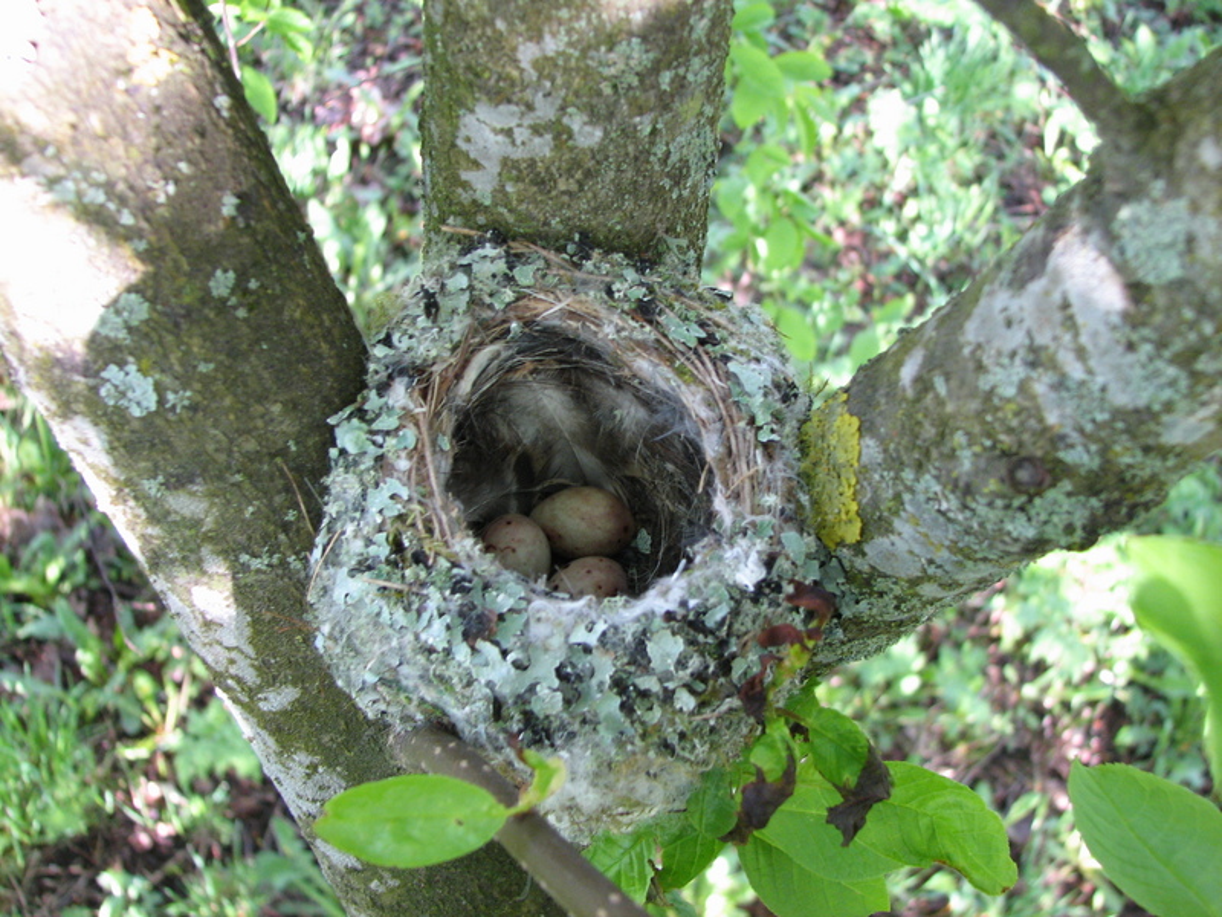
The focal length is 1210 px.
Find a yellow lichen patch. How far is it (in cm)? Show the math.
Pixel: (833, 471)
Opposite edges: (830, 399), (834, 549)
Apparent size = sqrt((834 - 830)**2 + (549 - 399)**2) = 150 px
Actual size ~ 2.3 cm
Depth = focal length * actual size / apparent size = 1210 * 2.3 / 150 = 18.6 cm
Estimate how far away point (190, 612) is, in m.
0.192
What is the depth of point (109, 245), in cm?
16.4
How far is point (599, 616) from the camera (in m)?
0.198
